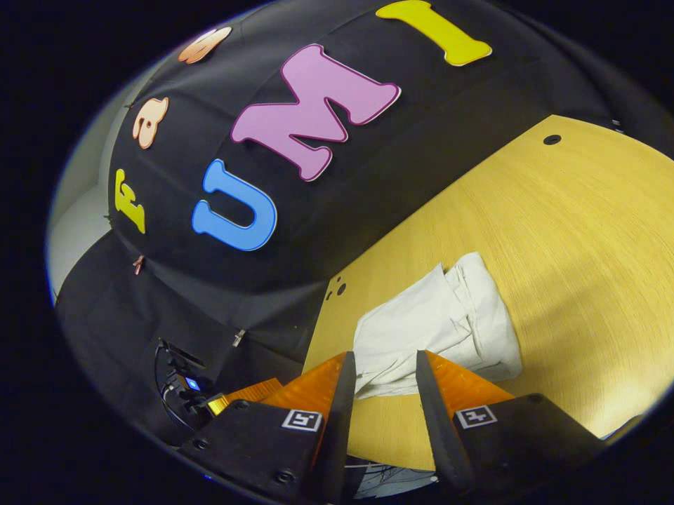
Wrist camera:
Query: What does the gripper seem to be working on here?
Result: Folding or handling a cloth
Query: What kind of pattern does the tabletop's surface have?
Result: It has a fine, streaky wood-grain pattern.
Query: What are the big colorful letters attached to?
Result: The letters are on a black fabric backdrop.
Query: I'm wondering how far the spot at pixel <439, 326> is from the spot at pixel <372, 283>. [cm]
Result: ~40.7 cm.
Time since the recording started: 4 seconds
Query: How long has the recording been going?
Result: 4 seconds
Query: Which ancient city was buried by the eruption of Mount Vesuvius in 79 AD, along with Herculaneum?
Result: Pompeii
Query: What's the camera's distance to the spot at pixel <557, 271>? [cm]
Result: ~19.4 cm.
